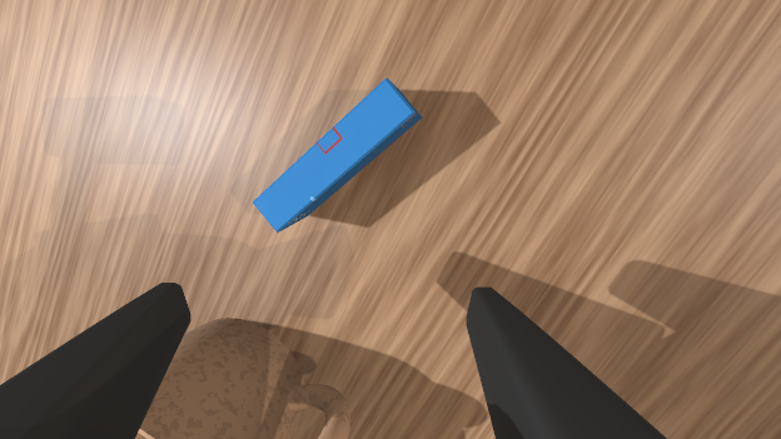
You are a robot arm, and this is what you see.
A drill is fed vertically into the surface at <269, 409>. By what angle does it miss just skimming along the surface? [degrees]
6
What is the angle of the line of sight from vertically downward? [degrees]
16
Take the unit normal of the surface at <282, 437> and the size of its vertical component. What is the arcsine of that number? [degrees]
6
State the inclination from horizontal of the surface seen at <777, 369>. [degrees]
0
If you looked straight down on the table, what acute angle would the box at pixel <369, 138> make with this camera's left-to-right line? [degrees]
40
